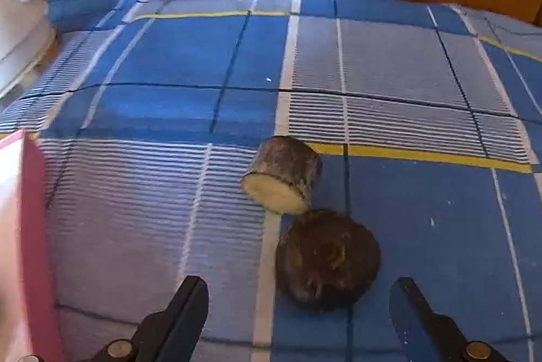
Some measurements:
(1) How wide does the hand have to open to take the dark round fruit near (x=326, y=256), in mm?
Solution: 40 mm.
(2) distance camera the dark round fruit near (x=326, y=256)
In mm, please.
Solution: 131 mm.
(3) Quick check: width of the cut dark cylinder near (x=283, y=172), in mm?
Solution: 29 mm.
